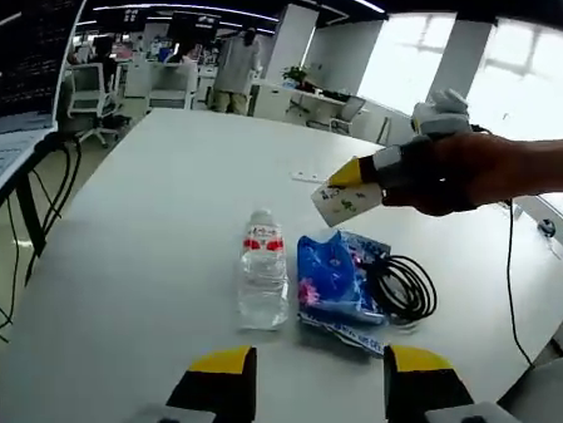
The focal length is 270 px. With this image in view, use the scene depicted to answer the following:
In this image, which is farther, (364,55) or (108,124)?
(364,55)

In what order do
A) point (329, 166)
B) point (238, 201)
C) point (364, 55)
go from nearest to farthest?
point (238, 201) → point (329, 166) → point (364, 55)

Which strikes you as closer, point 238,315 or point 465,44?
point 238,315

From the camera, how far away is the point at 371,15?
395.8 centimetres

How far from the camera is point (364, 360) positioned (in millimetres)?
242

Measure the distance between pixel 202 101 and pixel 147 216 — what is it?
121.23 inches

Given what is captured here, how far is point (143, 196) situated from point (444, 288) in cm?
54.6

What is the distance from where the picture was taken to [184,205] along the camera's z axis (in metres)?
0.423

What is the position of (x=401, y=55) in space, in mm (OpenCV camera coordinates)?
(1823, -2581, 3424)

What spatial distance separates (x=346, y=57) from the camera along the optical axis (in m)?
4.885

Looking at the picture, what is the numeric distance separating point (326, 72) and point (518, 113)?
4657mm

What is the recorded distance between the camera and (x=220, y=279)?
306 mm

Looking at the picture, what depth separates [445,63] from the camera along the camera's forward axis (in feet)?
8.433

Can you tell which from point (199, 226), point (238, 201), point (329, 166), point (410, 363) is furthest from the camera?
point (329, 166)

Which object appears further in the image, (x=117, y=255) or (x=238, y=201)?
(x=238, y=201)

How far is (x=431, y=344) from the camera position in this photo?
0.270 m

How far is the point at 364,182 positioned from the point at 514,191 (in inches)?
6.85

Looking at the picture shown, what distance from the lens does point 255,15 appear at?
488.1 centimetres

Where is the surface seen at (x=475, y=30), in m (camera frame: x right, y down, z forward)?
(2.244, -2.347, 2.016)

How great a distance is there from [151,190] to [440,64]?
374.1 cm

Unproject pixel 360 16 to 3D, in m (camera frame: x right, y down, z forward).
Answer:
(1.469, -4.195, 4.331)

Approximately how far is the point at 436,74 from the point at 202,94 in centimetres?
304.1

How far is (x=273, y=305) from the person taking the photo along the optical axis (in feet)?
0.834
